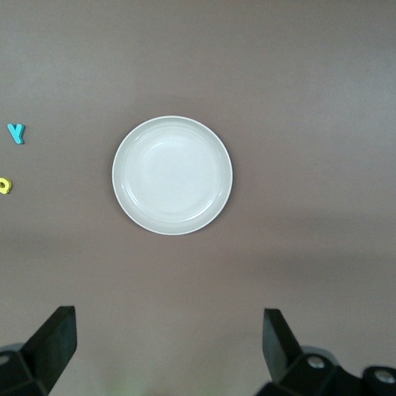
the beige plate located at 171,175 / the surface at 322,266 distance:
32.2 cm
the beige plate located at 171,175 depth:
54.8 cm
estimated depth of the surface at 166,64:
51.5 cm
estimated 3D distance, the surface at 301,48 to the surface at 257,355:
56.3 cm
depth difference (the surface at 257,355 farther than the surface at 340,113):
8.6 cm
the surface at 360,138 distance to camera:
54.6 cm
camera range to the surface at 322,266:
58.9 cm
